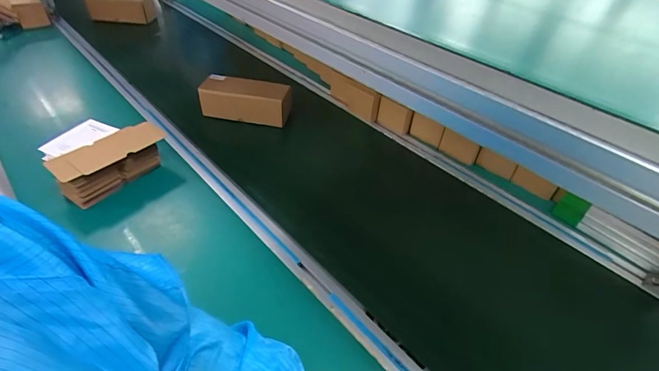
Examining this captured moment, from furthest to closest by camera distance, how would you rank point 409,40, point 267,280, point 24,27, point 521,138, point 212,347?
point 24,27 > point 267,280 > point 212,347 > point 409,40 > point 521,138

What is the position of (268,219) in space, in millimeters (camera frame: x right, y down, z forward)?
(-119, 66, 704)

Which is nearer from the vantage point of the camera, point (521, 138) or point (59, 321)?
point (59, 321)

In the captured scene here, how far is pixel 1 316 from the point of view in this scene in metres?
0.182

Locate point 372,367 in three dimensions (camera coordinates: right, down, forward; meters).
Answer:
(0.063, 0.265, 0.522)

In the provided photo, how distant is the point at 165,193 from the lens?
76.9 centimetres

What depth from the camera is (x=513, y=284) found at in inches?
33.07

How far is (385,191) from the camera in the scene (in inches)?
35.44

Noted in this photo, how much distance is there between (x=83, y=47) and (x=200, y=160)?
811 mm

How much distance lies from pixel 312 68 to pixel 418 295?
0.771 meters

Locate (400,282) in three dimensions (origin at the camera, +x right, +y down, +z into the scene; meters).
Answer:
(0.194, 0.263, 0.979)

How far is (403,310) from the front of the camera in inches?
38.85

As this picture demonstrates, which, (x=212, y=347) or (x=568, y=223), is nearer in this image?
(x=212, y=347)

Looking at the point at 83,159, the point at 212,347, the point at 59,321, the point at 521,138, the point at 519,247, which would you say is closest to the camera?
the point at 59,321

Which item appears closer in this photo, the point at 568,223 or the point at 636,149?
the point at 636,149

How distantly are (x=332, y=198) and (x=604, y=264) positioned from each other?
611 millimetres

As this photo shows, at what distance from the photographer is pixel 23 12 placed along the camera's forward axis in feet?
4.261

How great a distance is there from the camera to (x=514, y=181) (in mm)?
832

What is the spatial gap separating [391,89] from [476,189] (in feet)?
1.791

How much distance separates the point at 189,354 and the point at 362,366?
27.5 cm

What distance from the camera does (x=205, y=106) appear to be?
37.67 inches

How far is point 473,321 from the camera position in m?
0.915

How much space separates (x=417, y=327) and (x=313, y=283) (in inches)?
19.76
